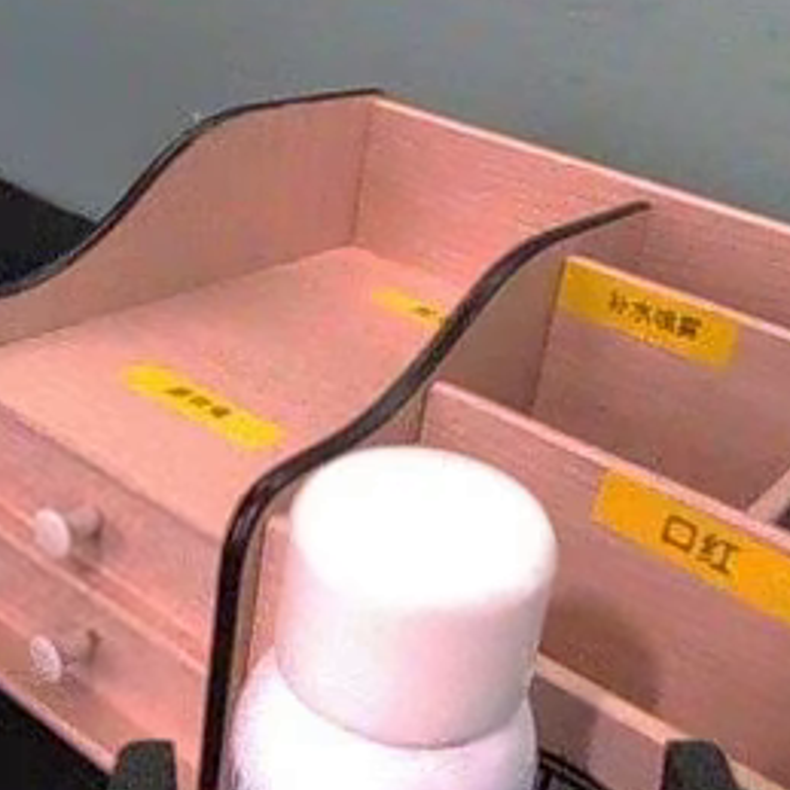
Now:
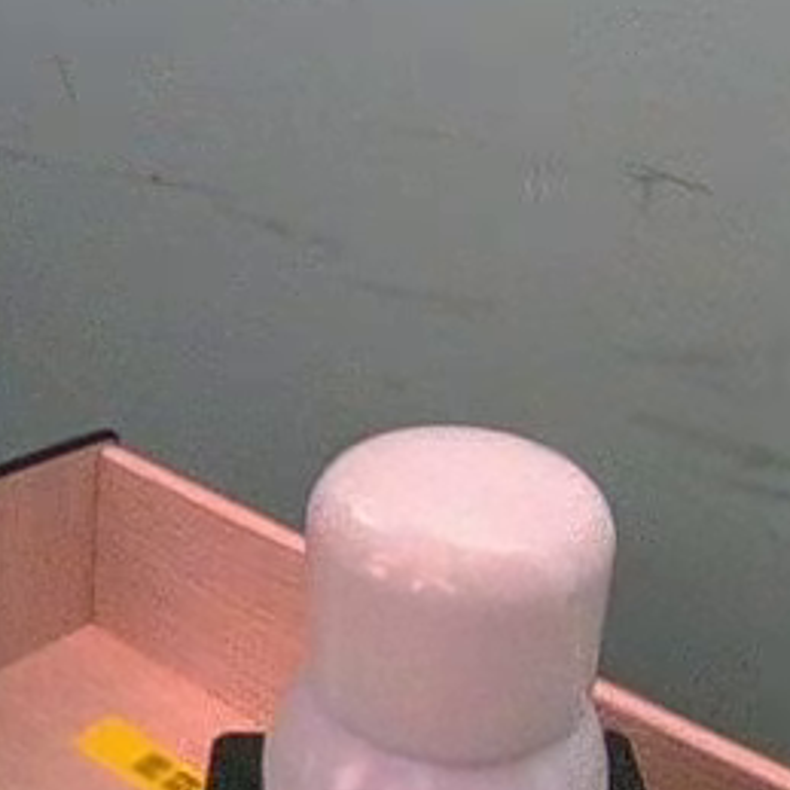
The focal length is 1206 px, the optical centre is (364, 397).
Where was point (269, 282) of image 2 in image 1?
[475, 7]
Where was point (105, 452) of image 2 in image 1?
[375, 102]
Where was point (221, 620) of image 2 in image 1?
[467, 221]
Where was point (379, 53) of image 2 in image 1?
out of view
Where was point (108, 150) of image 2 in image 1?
out of view
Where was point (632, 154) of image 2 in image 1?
out of view
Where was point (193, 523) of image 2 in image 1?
[451, 146]
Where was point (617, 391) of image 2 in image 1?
[764, 67]
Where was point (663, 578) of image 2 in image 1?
out of view
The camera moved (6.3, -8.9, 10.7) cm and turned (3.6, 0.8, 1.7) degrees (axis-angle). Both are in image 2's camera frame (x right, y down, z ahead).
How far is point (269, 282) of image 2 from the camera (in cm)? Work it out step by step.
In image 1: (475, 7)
Lens distortion: small
With the camera's turn undone = (475, 7) rotated by (-3.6, -0.8, -1.7) degrees = (446, 87)
Parallax in y = 87 - 282 = -195 px
Pixels from centre = 87 - 397 = -310 px
Depth = (focal length * move down - pixels from centre * move ahead) / parallax = (1206 * (-8.9) - (-310) * 10.7) / (-195) = (-10733.4 - (-3317)) / (-195) = -7416.4 / (-195) = 38.0 cm
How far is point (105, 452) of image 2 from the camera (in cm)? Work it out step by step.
In image 1: (375, 102)
Lens distortion: small
With the camera's turn undone = (375, 102) rotated by (-3.6, -0.8, -1.7) degrees = (351, 181)
Parallax in y = 181 - 452 = -271 px
Pixels from centre = 181 - 397 = -216 px
Depth = (focal length * move down - pixels from centre * move ahead) / parallax = (1206 * (-8.9) - (-216) * 10.7) / (-271) = (-10733.4 - (-2311.2)) / (-271) = -8422.2 / (-271) = 31.1 cm
